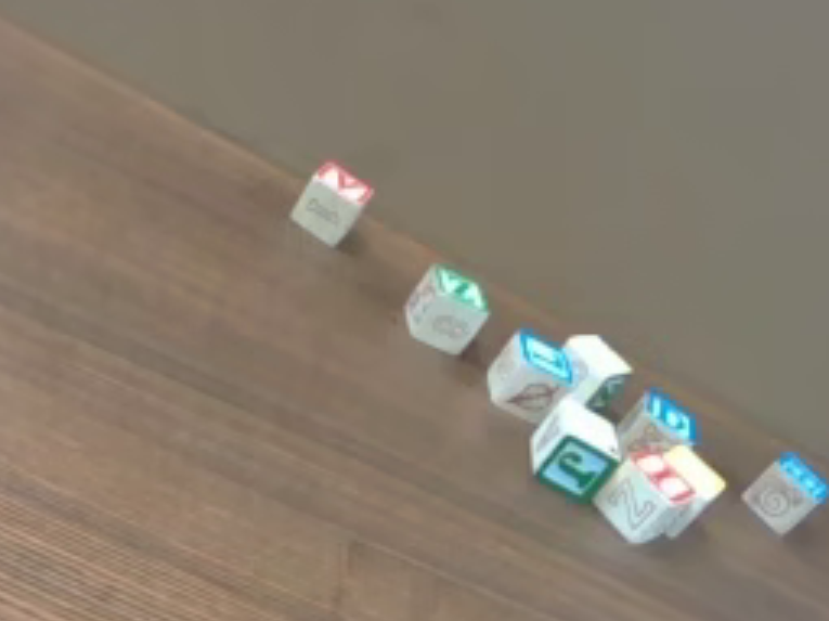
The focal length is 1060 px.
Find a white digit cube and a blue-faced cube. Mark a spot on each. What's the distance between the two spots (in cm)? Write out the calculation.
White digit cube: at (447, 300), depth: about 53.7 cm
Blue-faced cube: at (577, 456), depth: about 48.9 cm
Gap across the image: about 9.1 cm
Depth gap = 53.7 - 48.9 = 4.8 cm
Straight-line distance = sqrt(gap across the image^2 + depth gap^2) = sqrt(9.1^2 + 4.8^2) = 10.3 cm
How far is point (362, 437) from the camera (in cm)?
44.5
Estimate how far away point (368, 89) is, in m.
0.61
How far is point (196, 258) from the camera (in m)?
0.49
